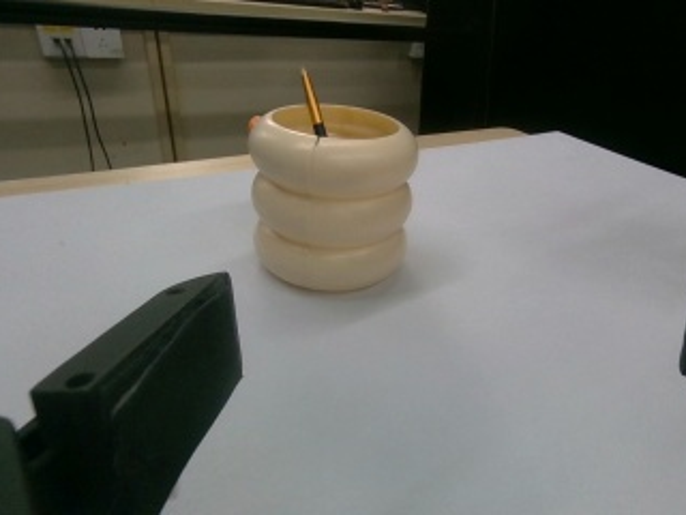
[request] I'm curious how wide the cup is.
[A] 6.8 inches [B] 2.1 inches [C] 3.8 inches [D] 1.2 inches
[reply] C
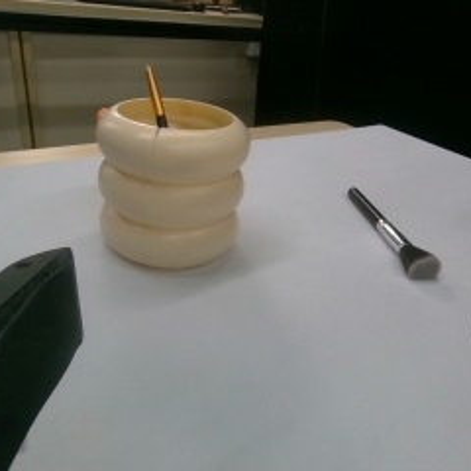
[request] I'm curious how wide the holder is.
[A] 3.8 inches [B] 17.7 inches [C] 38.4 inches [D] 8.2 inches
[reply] A
